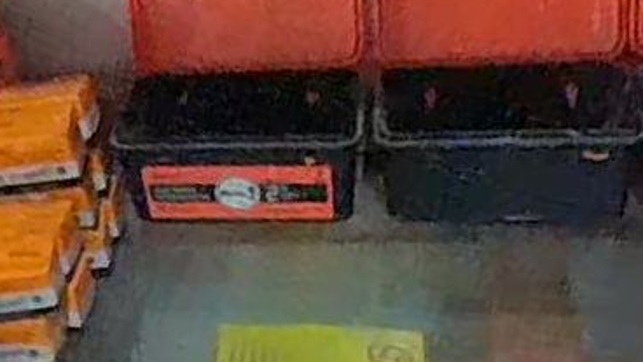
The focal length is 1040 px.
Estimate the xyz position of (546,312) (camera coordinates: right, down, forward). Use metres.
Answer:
(0.127, 0.074, 0.604)

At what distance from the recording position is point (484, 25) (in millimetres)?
626

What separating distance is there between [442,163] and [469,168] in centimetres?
1.5

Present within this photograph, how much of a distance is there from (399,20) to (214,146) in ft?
0.44

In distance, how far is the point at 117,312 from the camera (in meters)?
0.84

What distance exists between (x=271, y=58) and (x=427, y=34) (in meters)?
0.10

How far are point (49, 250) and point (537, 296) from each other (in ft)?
0.91

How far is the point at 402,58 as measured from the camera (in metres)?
0.63

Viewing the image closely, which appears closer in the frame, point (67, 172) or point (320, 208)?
point (67, 172)

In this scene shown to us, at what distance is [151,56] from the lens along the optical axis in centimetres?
64.9

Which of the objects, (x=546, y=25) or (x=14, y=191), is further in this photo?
(x=546, y=25)

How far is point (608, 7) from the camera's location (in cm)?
61.4

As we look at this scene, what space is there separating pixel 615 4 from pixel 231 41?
22.6cm

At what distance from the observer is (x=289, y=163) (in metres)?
0.59

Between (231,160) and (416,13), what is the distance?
14.3cm

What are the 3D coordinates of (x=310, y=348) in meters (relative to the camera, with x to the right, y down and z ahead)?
(-0.008, 0.118, 0.732)

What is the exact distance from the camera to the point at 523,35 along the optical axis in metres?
0.62

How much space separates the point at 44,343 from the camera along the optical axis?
0.52 metres

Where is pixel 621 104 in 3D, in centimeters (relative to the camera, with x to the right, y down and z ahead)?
(16.7, -4.3, 59.6)

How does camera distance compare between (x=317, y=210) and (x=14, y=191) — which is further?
(x=317, y=210)

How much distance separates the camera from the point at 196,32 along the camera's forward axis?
64.0 centimetres
